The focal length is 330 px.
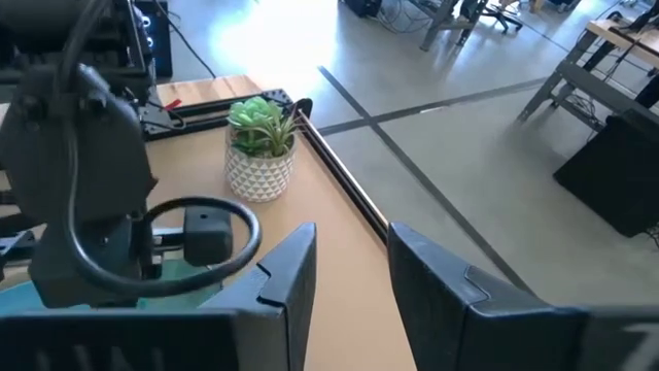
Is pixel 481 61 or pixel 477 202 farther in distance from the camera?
pixel 481 61

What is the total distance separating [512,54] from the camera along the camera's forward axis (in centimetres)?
418.7

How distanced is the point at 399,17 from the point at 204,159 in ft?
13.872

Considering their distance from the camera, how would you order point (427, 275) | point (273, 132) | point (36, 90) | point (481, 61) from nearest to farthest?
point (427, 275) → point (36, 90) → point (273, 132) → point (481, 61)

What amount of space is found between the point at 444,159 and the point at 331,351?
2.217 m

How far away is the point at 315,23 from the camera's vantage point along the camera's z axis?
3.627 m

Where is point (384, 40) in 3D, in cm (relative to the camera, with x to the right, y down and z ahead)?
(63.2, -160.9, 367.9)

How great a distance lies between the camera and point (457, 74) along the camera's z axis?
3.506 meters

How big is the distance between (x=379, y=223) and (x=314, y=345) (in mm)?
286

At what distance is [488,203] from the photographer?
2300 mm

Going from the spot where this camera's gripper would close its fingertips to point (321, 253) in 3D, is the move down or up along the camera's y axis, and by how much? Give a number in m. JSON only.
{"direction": "down", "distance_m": 0.108}

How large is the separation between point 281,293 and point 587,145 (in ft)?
10.069

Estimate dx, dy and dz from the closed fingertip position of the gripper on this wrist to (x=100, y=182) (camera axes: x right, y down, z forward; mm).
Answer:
(-144, -21, 88)

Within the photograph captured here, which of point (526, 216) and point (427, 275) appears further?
point (526, 216)

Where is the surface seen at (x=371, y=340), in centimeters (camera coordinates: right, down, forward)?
(7.4, 25.6, 56.2)

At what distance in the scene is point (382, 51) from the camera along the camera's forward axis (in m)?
3.514

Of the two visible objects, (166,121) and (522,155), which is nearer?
(166,121)

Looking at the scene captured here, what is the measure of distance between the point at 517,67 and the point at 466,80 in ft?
3.303

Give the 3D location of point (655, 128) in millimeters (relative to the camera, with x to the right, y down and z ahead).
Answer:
(2171, -391, 2204)

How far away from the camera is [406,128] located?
2679mm

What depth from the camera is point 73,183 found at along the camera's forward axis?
0.183 meters

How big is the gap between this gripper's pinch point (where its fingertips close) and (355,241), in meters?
0.587

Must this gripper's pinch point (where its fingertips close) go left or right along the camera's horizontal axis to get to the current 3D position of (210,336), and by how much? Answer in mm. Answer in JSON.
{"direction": "left", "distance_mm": 23}

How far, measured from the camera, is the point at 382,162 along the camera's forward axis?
7.675 feet

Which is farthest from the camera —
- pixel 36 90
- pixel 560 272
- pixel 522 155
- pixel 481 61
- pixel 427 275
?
pixel 481 61

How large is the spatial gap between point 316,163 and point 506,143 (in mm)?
2555

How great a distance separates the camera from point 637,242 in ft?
7.772
